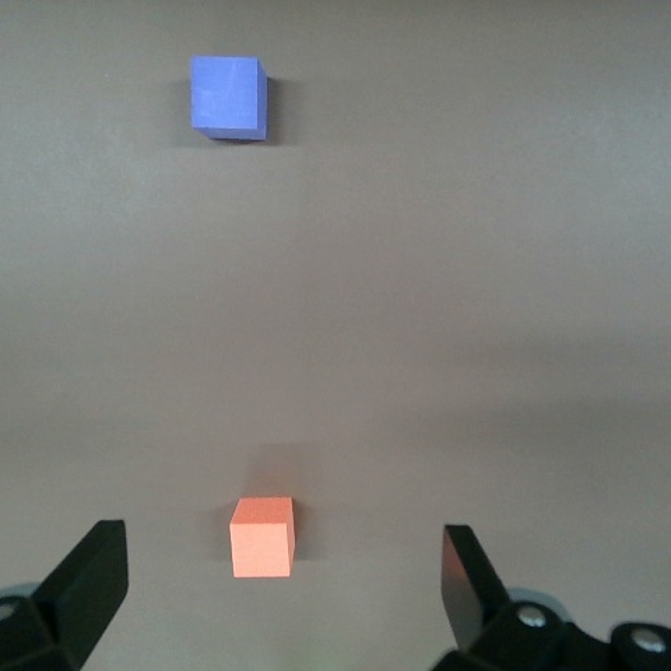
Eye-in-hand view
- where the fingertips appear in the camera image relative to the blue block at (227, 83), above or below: below
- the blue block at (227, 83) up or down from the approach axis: up
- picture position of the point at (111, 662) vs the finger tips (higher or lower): lower
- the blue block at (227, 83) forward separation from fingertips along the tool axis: 34.6 cm
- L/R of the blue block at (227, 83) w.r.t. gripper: left
